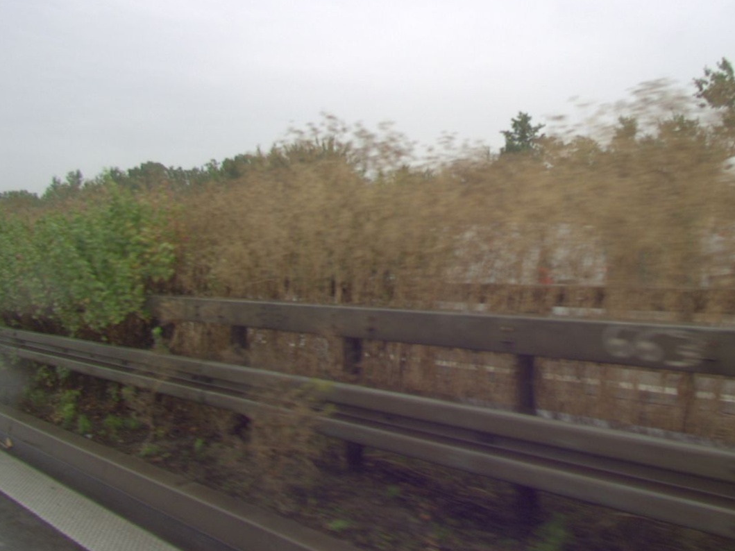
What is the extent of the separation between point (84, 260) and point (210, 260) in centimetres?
199

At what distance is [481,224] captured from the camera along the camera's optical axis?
3596 millimetres

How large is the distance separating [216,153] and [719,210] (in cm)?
522

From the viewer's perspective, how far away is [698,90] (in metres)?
3.45

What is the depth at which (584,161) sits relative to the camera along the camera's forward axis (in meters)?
3.89

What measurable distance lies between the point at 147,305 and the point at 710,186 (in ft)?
15.2

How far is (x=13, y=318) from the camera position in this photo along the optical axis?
836cm

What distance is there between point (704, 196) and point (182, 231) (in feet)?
14.8

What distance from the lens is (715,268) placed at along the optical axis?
2964 millimetres

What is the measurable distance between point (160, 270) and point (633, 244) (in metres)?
4.10

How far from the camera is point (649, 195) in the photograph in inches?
118

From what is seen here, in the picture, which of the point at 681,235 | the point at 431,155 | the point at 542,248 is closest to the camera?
the point at 681,235

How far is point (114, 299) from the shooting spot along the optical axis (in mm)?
6040

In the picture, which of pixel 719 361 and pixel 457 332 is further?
pixel 457 332

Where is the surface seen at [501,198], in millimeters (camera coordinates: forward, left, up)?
(3597, -716, 394)

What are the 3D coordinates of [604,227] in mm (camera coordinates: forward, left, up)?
(3425, -1222, 237)

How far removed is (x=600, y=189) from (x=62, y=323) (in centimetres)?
560

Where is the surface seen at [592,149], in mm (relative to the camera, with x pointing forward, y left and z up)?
(3669, -1239, 675)

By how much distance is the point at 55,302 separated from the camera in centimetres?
654

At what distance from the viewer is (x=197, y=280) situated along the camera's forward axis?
19.8ft

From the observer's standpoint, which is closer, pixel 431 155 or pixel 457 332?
pixel 431 155

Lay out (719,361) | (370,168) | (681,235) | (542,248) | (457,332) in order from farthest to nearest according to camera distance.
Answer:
(457,332)
(370,168)
(542,248)
(681,235)
(719,361)

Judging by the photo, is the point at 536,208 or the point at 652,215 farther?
the point at 536,208
